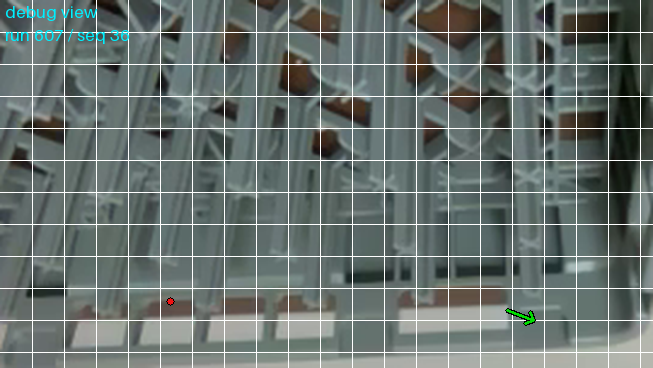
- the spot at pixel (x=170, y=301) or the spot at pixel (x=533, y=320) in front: the spot at pixel (x=533, y=320)
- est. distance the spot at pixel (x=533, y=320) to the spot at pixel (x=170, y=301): 21.9 cm
